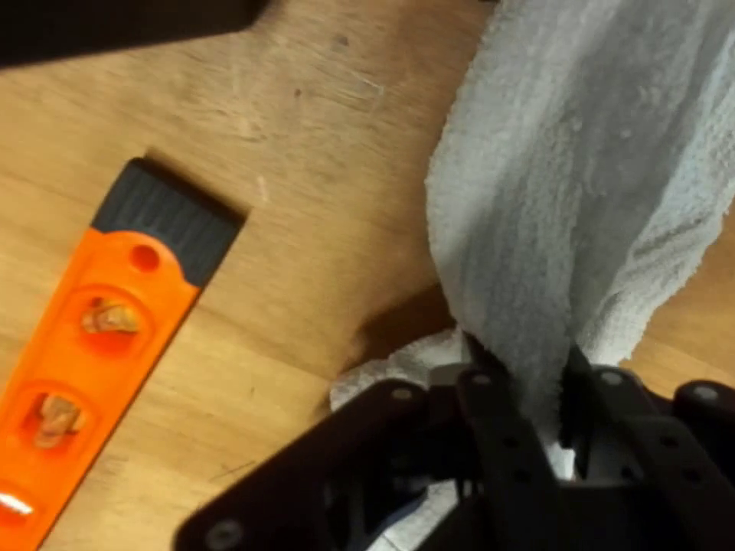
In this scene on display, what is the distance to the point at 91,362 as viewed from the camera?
0.716 ft

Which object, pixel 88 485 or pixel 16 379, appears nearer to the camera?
pixel 16 379

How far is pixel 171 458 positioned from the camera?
0.259m

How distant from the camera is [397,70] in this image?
0.593 feet

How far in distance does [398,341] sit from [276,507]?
0.139 m

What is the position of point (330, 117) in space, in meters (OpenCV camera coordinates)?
(-0.012, -0.053, 0.189)

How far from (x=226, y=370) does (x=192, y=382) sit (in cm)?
1.6

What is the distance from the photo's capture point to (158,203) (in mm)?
190

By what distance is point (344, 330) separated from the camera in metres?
0.224

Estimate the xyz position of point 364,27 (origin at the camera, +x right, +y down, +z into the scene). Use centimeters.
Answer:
(-0.1, -7.7, 17.6)

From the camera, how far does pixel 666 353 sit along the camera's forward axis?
0.219 meters

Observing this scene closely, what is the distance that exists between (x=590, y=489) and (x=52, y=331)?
195 millimetres

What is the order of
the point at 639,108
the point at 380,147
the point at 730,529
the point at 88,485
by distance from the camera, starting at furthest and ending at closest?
the point at 88,485
the point at 380,147
the point at 639,108
the point at 730,529

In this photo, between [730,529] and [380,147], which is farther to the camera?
[380,147]

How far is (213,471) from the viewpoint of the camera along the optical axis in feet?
0.855

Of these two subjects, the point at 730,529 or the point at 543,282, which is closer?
the point at 730,529

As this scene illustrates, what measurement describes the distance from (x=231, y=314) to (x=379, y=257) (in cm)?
6.3

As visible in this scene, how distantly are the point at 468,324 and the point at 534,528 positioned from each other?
0.078 metres

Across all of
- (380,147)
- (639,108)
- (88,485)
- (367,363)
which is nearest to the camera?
(639,108)

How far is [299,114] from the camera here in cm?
18.9

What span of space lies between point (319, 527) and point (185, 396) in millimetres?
171

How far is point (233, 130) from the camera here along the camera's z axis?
0.193 m

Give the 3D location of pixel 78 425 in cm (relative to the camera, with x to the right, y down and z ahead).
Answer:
(-11.5, 6.0, 23.4)
